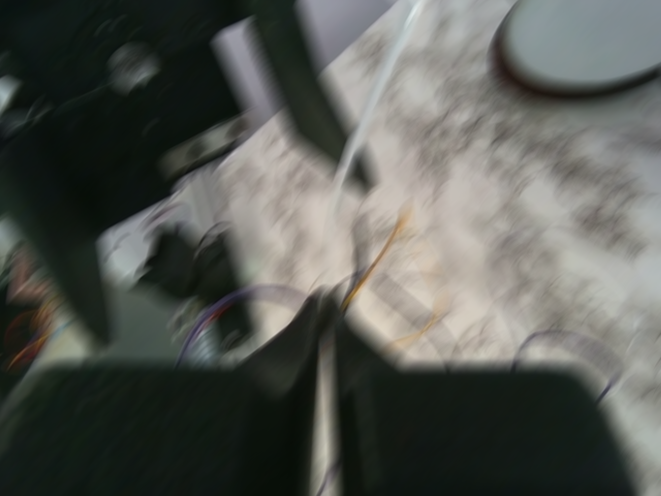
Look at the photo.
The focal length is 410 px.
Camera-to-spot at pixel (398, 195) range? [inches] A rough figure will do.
20in
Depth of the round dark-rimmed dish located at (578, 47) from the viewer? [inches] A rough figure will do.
17in
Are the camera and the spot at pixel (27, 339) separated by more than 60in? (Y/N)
N
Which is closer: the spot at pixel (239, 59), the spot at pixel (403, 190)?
The spot at pixel (403, 190)
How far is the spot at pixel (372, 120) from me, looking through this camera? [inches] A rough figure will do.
23in
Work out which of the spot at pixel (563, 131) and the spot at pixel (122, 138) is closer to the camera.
The spot at pixel (122, 138)
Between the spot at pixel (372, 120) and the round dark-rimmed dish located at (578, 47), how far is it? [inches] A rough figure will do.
10in
